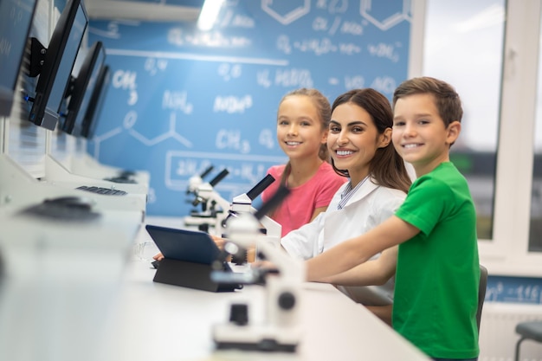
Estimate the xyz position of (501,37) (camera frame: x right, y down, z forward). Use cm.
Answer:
(149, -92, 424)

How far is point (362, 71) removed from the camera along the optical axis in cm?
431

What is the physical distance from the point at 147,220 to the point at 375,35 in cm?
190

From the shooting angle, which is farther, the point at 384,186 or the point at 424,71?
the point at 424,71

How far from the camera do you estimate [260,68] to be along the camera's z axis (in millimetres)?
4246

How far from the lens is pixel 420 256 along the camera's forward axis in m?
1.74

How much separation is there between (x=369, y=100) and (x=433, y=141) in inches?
15.9

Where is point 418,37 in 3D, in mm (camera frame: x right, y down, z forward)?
(961, -930, 4277)

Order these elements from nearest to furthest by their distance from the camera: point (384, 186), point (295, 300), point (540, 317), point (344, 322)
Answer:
point (295, 300) → point (344, 322) → point (384, 186) → point (540, 317)

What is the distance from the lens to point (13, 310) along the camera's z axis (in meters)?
1.14

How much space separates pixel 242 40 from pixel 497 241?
6.83 feet

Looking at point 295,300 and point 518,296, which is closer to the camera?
point 295,300

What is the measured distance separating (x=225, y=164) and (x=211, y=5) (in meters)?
1.06

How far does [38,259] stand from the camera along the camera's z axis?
1.20 m

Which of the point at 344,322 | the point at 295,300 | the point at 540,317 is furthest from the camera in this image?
the point at 540,317

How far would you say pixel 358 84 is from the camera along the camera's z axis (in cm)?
432

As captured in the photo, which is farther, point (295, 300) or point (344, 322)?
point (344, 322)

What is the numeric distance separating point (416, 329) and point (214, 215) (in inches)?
52.9

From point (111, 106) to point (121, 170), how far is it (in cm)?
43

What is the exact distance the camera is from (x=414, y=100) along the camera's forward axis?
1854 mm

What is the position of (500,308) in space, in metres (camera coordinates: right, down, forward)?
(1.34, 0.75, 3.85)

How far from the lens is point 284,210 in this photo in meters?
2.74

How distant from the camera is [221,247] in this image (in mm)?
1865
